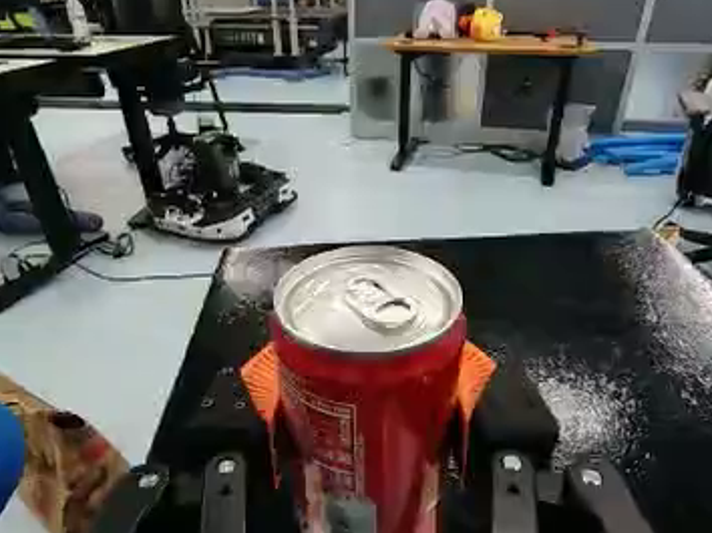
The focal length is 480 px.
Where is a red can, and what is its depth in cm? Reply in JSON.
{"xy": [367, 326], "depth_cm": 13.2}
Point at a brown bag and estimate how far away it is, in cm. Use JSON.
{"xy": [75, 467], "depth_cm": 94.9}
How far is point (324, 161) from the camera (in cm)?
307.3
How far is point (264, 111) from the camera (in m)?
4.221
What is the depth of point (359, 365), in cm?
12.5
